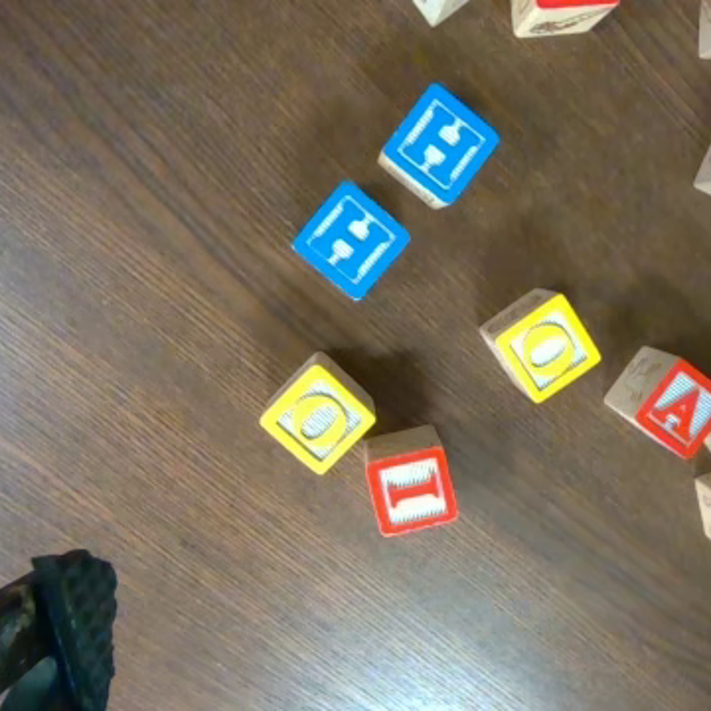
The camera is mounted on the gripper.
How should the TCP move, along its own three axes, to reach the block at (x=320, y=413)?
3.8 centimetres to the left, then 4.7 centimetres down, then 12.6 centimetres forward.
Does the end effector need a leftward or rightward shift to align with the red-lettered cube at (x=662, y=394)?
Right.
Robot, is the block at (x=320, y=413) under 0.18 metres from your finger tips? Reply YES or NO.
YES.
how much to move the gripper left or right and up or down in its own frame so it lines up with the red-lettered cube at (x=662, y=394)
8.9 centimetres to the right, then 4.7 centimetres down.
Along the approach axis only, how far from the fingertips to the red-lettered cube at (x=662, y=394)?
14.1 centimetres.
